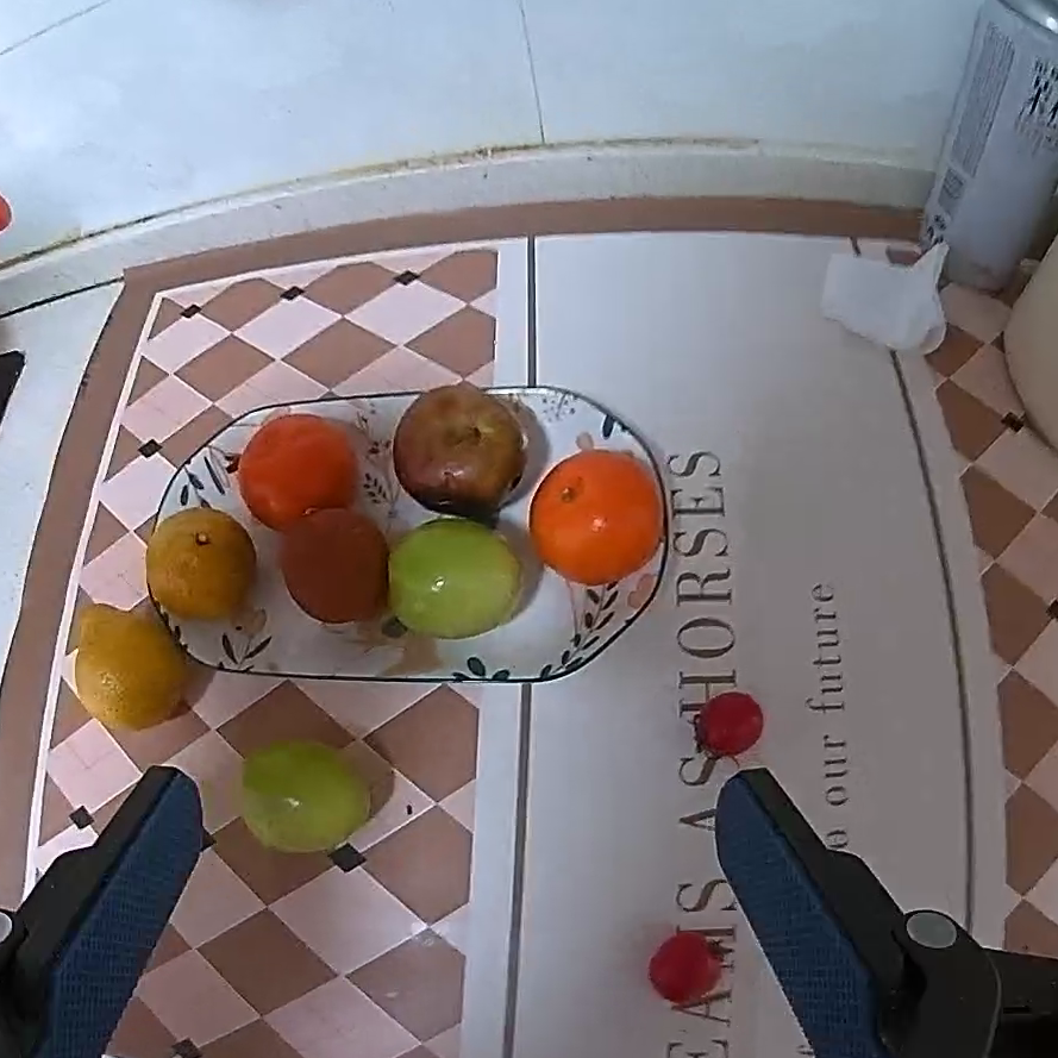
- To end up at the dark red apple at pixel (x=457, y=437), should the small red fruit at pixel (x=688, y=964) be nudged left or right?
- Left
- For the green apple at pixel (x=450, y=571) to end up at the small red fruit at pixel (x=688, y=964), does it shift right or left?
- Right
- Is the green apple at pixel (x=450, y=571) too wide to fit in the gripper, which opens to 100 millimetres? Return a boolean.
- False
- Image-space vertical direction of the green apple at pixel (x=450, y=571) relative to the small red fruit at pixel (x=688, y=964): up or down?
- Up
- Please say whether the dark red apple at pixel (x=457, y=437) is too wide for gripper fingers that open to 34 millimetres. Return a boolean.
- True
- Should the dark red apple at pixel (x=457, y=437) go down or up in the frame in order to reach the small red fruit at pixel (x=688, y=964)?
- Down
